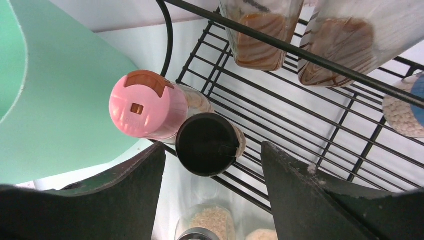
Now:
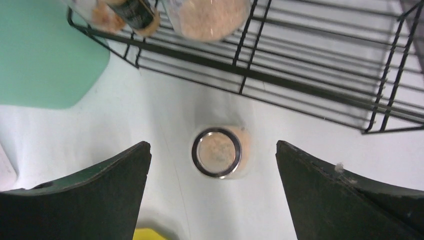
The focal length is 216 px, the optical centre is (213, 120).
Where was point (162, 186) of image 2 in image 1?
out of view
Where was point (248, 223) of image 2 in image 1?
out of view
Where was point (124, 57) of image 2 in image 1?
hidden
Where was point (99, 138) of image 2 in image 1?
hidden
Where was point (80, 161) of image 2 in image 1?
hidden
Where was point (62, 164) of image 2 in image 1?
hidden
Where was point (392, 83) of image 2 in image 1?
out of view
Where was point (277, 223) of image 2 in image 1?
out of view
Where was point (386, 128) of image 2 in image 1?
out of view
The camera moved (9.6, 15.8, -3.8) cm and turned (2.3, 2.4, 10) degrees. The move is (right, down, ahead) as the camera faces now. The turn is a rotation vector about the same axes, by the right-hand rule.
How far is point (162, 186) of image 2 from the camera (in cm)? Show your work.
Match in image 1: out of view, so can't triangulate
Depth ≈ 39.8 cm
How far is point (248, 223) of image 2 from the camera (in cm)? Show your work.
Match in image 1: out of view, so can't triangulate
Depth ≈ 36.5 cm
